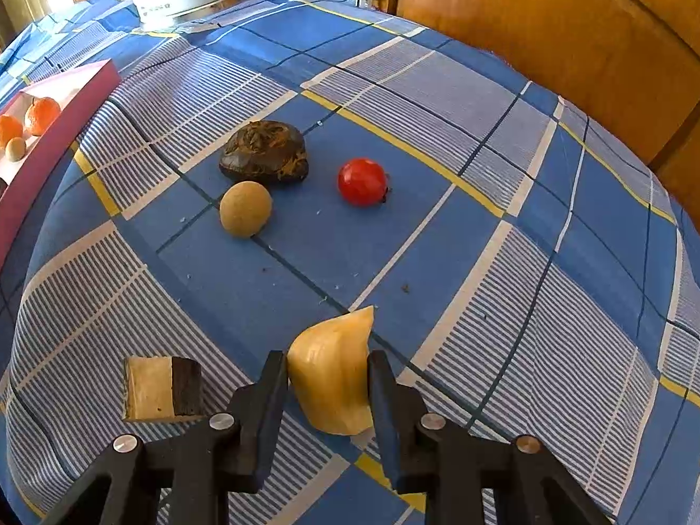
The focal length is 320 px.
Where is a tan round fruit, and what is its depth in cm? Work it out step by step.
Location: (246, 204)
Edges: (225, 229), (265, 188)
Span in the image = sqrt((265 - 225)^2 + (229 - 188)^2) = 57 px
True span ≈ 2.8 cm
Depth = focal length * true span / span in the image = 320 * 2.8 / 57 = 15.7 cm
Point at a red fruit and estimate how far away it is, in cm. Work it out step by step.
Location: (363, 185)
Edges: (337, 181), (386, 181)
Span in the image = 386 - 337 = 49 px
True span ≈ 2.5 cm
Depth = focal length * true span / span in the image = 320 * 2.5 / 49 = 16.3 cm
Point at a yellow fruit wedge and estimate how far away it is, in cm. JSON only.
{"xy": [328, 358], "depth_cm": 10.6}
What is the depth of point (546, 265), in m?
0.162
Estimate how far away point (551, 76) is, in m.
0.252
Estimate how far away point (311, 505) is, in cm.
11.0
